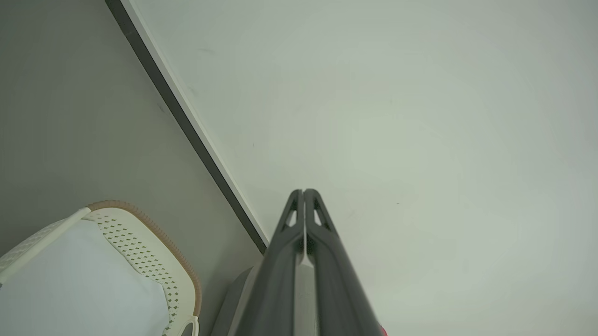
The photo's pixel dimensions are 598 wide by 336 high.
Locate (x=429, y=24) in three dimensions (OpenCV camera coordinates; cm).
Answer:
(28.6, -34.2, 48.5)

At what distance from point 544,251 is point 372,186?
72.9cm

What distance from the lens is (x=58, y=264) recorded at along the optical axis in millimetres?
319

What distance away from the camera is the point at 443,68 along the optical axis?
0.53 m

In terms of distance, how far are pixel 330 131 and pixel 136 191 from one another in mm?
514

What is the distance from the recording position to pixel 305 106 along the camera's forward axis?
2.026 feet

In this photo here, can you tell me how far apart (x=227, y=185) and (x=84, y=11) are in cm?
56.1

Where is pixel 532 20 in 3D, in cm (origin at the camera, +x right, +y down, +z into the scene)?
(50.5, -34.3, 45.3)

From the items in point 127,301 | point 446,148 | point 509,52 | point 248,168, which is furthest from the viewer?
point 248,168

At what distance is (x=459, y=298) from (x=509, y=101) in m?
0.91

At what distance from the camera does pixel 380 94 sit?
0.58m

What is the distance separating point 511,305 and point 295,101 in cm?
133.8

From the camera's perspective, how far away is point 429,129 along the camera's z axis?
2.016 feet

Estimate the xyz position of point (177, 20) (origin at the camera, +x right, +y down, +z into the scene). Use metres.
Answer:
(-0.297, -0.387, 0.536)

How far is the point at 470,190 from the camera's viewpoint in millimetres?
702

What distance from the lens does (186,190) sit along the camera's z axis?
0.67 metres

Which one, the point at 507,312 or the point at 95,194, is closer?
the point at 95,194

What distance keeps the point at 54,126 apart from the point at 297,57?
0.51 meters

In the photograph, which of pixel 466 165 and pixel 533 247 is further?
pixel 533 247

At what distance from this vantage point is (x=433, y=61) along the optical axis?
1.719 ft

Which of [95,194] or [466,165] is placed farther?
[466,165]

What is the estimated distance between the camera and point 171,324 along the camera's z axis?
438mm

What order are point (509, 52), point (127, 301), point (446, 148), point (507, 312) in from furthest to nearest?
point (507, 312)
point (446, 148)
point (509, 52)
point (127, 301)
